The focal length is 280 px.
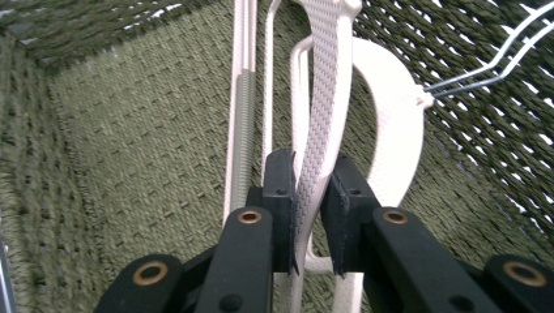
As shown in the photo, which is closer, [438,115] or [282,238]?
[282,238]

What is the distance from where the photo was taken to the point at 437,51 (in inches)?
7.07

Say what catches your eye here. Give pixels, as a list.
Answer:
- white textured plastic hanger (323,123)

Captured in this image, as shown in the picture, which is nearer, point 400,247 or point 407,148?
point 400,247

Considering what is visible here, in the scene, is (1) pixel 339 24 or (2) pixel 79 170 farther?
(2) pixel 79 170

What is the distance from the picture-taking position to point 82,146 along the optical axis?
0.228 meters

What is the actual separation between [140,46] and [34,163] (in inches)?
5.66

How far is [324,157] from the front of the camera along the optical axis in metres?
0.087

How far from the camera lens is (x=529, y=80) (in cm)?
14.2

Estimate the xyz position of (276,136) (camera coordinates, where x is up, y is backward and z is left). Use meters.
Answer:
(0.016, -0.222, 0.001)

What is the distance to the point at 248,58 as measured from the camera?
0.240 m

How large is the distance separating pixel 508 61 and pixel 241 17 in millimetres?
207

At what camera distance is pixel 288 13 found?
27.1 centimetres

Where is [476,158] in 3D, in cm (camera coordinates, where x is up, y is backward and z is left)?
(-0.1, -19.8, -14.0)

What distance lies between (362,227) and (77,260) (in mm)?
175

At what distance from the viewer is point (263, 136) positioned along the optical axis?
223 millimetres

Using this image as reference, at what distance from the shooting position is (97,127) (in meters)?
0.234

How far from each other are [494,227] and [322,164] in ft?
0.559
